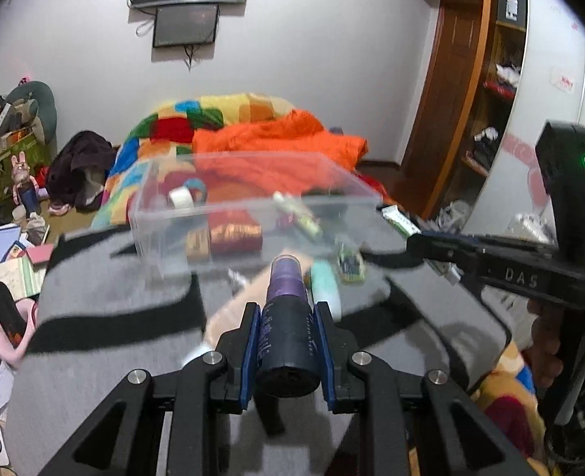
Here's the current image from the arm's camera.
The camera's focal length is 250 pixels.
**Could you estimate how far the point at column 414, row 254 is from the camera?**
The depth is 18.1cm.

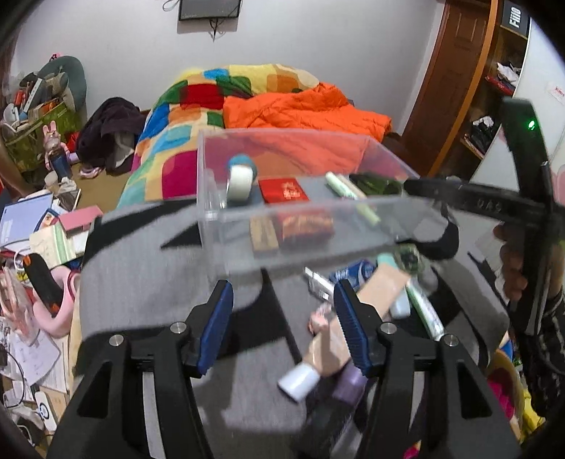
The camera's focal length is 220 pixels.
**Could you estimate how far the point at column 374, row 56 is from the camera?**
The depth is 142.9cm.

